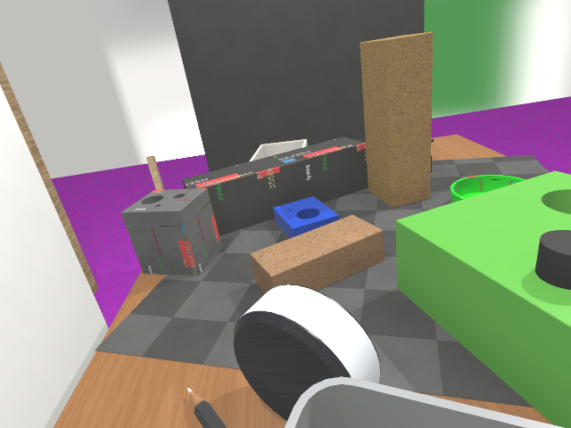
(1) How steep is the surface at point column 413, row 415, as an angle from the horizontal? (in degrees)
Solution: Roughly 90 degrees
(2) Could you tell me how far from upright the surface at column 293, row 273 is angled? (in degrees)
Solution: Roughly 1 degree
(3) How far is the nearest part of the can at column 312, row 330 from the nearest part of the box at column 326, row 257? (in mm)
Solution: Roughly 64 millimetres
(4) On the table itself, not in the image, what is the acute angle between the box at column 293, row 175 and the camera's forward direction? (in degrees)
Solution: Roughly 70 degrees
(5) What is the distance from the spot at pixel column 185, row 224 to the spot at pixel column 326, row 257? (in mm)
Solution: Roughly 148 millimetres
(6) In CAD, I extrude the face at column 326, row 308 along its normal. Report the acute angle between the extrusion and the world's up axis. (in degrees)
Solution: Roughly 24 degrees
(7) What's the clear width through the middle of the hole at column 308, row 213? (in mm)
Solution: Roughly 30 millimetres
